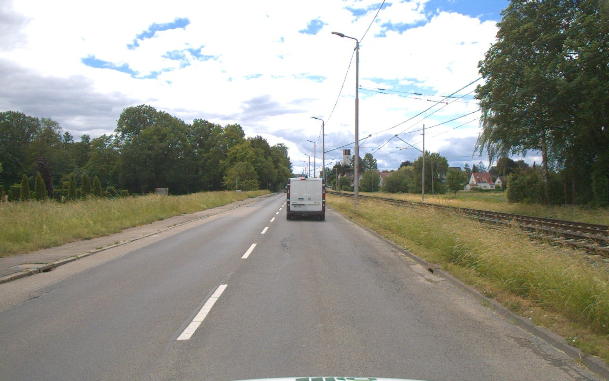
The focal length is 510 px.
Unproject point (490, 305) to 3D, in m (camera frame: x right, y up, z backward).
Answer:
(2.43, -1.51, -6.88)

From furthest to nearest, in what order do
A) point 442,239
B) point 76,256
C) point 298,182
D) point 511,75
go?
point 511,75 → point 298,182 → point 76,256 → point 442,239

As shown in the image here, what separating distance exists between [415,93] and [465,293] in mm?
20457

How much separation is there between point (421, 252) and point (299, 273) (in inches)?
135

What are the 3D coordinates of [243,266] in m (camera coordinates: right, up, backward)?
(-1.28, -1.46, -9.97)

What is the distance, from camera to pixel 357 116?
26659mm

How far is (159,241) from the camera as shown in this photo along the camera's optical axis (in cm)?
1522

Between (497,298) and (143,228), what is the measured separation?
15.5 metres

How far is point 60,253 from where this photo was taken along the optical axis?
12.2m

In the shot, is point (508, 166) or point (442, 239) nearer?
point (442, 239)

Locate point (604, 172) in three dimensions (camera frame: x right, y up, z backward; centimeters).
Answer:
(1975, 97, -3431)

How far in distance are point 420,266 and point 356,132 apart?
16733 millimetres

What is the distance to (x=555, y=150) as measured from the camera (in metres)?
41.8

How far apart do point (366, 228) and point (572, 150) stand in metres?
26.5

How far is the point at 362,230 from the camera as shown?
1903cm

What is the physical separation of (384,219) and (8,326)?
1402cm

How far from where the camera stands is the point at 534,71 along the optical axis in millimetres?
31526

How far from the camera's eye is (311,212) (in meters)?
23.2

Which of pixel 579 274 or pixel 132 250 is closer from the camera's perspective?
pixel 579 274

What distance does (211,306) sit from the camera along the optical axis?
6.59 m

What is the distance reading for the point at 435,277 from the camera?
899 centimetres

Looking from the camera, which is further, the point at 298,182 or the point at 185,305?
the point at 298,182

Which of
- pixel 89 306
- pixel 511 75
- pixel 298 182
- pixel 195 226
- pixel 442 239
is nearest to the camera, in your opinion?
pixel 89 306
